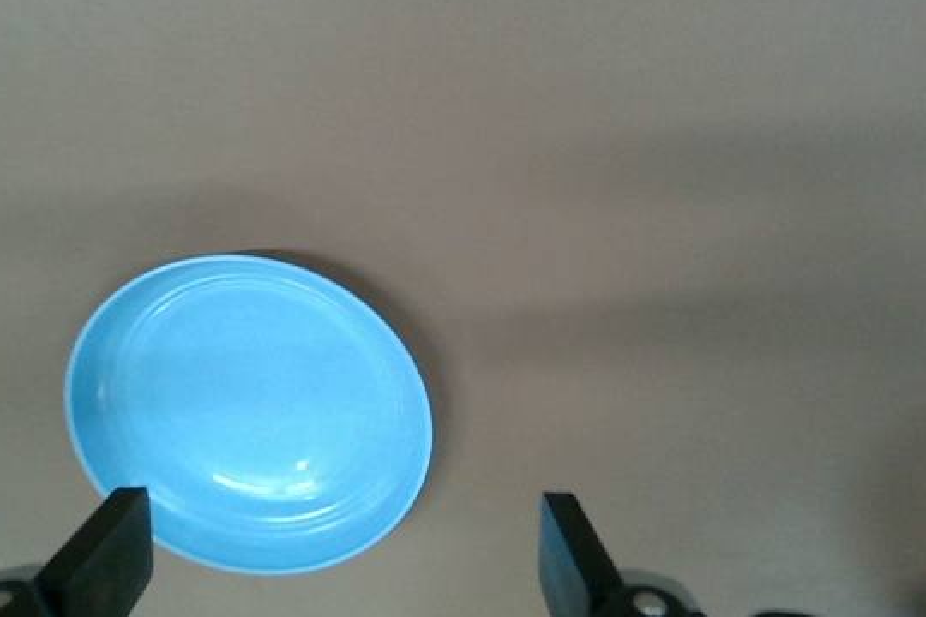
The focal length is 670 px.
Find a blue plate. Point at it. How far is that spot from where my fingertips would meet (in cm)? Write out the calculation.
Where the fingertips would meet: at (351, 508), depth ≈ 16.4 cm
Blue plate: at (240, 388), depth ≈ 37.2 cm
Forward = object depth − fingertip depth = 37.2 − 16.4 = 20.8 cm
Right of the fingertips ≈ -7.6 cm
Down from the fingertips ≈ 0.8 cm
Distance = √(forward² + right² + down²) = √(20.8² + (-7.6)² + 0.8²) = 22.2 cm
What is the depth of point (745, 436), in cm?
36.3
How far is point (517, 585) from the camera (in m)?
0.41
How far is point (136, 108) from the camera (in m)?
0.33
